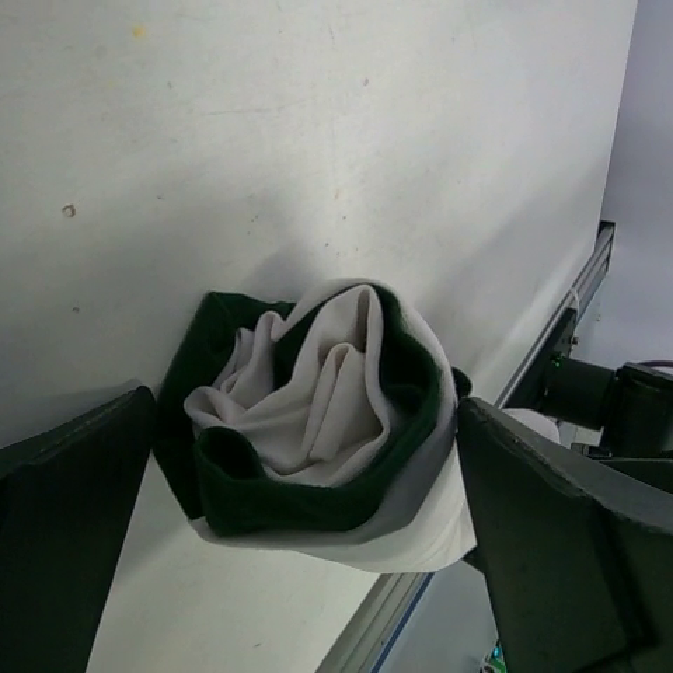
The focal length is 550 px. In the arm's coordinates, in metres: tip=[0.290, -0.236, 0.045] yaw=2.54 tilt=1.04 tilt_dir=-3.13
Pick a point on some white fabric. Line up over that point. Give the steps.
White fabric: at (317, 428)
Spot straight below the gripper: (301, 405)
Error right in the picture ≈ -0.007 m (as if seen from straight overhead; perspective puts the point's pixel right of the landing spot)
Error up in the picture ≈ 0.000 m
Picture right, in the arm's axes = (cos(yaw), sin(yaw)) = (cos(2.54), sin(2.54)) = (-0.824, 0.566)
Picture up, in the arm's axes = (-sin(yaw), cos(yaw)) = (-0.566, -0.824)
Move = error right × picture right + error up × picture up = -0.007 × (-0.824, 0.566) + 0.000 × (-0.566, -0.824) = (0.006, -0.004) m
Target = tip + move = (0.290, -0.236) + (0.006, -0.004) = (0.296, -0.240) m
Distance to move = √(0.006² + (-0.004)²) = 0.007 m
Lined up already (within 0.02 m)? 0.007 < 0.02, so yes
